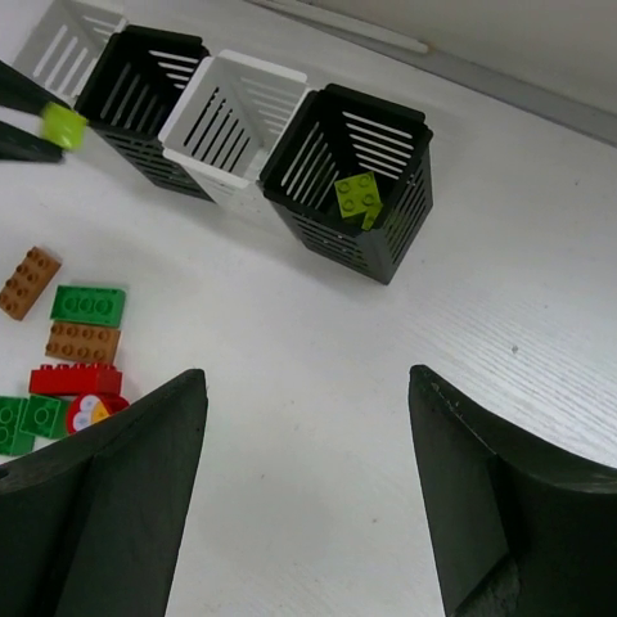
Suppose the green lego brick at column 79, row 305 gets flicked horizontally so it crosses the whole picture before leaving. Does it go left or right? Answer in JSON.

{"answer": "right"}

If the gripper moved a little to the right in this view, would it get closer to the green lego brick at column 79, row 305? Answer in JSON.

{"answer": "no"}

